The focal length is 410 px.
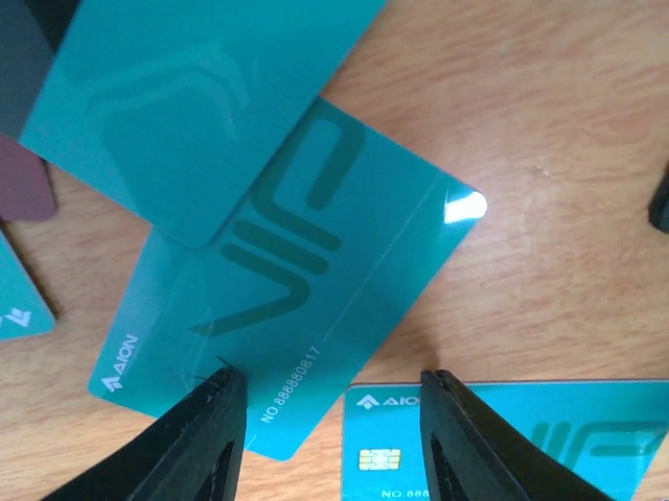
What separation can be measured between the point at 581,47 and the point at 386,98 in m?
0.032

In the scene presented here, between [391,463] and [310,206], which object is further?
[391,463]

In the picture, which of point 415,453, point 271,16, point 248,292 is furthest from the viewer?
point 415,453

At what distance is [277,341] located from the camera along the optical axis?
9.0 centimetres

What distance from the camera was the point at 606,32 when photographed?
6.5 cm

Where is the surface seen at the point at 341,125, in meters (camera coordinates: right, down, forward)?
(0.002, -0.021, 0.070)

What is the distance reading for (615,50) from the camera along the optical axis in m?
0.066

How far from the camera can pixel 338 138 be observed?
0.071 meters

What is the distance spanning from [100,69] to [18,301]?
5.1cm

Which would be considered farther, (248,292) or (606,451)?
(606,451)

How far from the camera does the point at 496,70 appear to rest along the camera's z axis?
67mm

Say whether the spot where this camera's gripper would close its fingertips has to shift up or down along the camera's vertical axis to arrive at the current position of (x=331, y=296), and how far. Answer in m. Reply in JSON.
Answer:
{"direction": "up", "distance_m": 0.024}

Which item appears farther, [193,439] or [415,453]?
[415,453]

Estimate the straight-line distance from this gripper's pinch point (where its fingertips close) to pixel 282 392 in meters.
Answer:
0.012

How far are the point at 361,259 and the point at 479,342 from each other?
0.035 meters

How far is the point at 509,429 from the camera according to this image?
0.214 feet

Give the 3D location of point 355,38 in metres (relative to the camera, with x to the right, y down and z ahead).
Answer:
(0.004, -0.033, 0.063)

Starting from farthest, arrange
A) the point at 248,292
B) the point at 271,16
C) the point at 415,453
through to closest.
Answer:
1. the point at 415,453
2. the point at 248,292
3. the point at 271,16

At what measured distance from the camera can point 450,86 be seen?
0.222 feet

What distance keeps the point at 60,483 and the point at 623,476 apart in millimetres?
156

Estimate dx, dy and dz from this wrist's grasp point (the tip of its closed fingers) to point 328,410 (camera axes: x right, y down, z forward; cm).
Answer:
(-0.1, 0.6, 0.4)

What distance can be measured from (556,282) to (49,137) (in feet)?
0.326

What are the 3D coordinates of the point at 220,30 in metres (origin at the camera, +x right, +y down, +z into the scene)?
(-0.017, -0.033, 0.062)

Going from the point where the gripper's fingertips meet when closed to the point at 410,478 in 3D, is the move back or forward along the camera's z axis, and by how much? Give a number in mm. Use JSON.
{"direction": "forward", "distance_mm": 17}

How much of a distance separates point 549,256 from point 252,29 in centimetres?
6.9

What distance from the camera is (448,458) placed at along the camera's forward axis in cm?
8.0

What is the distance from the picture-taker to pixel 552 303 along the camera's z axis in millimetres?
88
